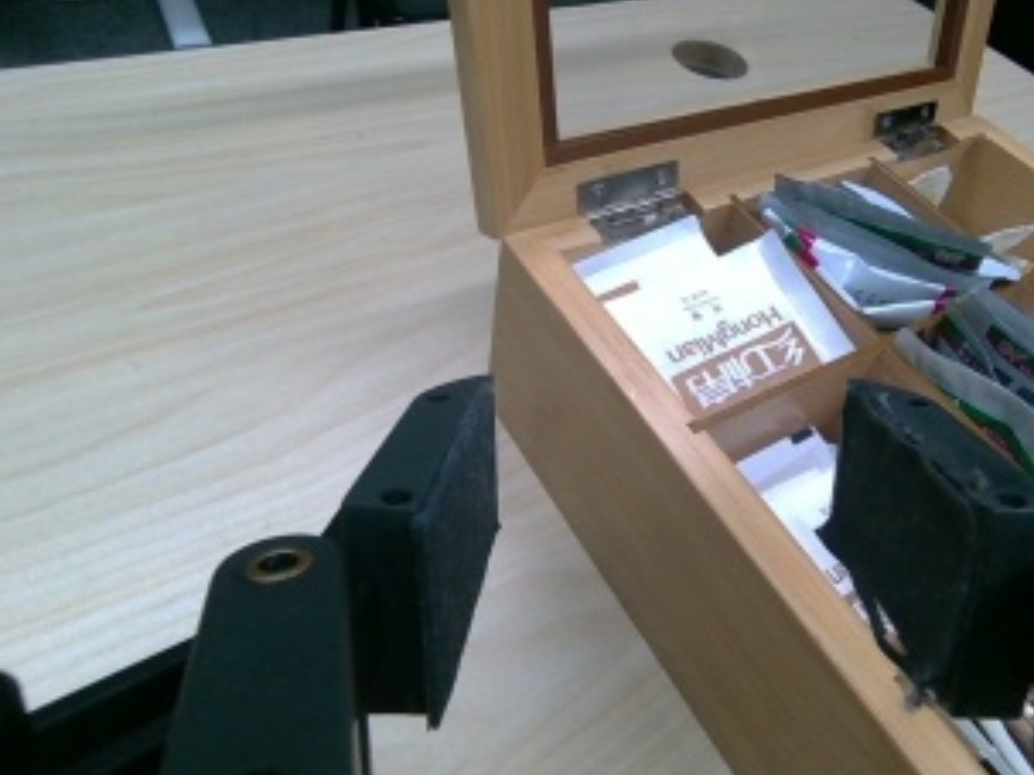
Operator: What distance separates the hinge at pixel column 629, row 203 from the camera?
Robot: ~0.230 m
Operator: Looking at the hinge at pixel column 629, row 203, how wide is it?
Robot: ~0.020 m
